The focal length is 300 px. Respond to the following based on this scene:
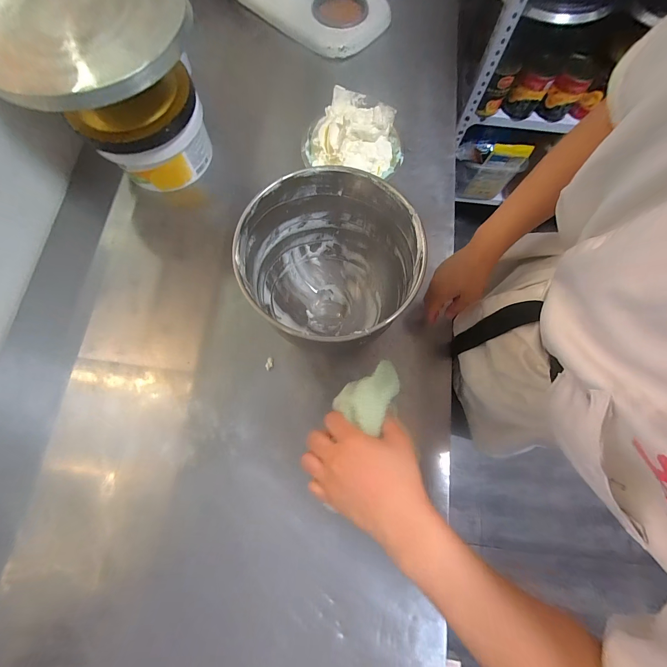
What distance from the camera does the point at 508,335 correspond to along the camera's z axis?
38.5cm

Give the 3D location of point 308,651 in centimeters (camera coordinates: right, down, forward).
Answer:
(-3.6, 44.7, 42.6)

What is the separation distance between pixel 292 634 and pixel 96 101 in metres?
0.759

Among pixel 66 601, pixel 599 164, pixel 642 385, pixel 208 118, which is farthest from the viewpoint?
pixel 208 118

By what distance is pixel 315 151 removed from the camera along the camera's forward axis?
1.840 feet

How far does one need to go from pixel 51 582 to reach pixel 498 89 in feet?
4.642

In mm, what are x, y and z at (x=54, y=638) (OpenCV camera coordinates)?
(-402, 438, 436)

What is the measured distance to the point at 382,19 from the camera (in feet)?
2.371

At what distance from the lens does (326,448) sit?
0.300m

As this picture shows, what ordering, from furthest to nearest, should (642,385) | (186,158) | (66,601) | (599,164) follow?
(186,158)
(66,601)
(599,164)
(642,385)

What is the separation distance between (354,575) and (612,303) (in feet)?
1.546

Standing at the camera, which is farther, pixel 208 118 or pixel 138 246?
pixel 208 118

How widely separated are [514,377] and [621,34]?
0.944 metres

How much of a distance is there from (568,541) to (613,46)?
59.07 inches

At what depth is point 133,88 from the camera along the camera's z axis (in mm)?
388

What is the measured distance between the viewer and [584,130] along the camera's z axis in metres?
0.322

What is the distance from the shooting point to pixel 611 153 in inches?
8.37

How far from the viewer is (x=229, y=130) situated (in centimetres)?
83.2

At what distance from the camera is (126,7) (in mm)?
406

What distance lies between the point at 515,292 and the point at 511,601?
1.057 feet

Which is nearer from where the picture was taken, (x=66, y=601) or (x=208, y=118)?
(x=66, y=601)

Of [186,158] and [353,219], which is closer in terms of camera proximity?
[353,219]

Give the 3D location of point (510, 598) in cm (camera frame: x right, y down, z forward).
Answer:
(13.5, 20.3, 23.3)
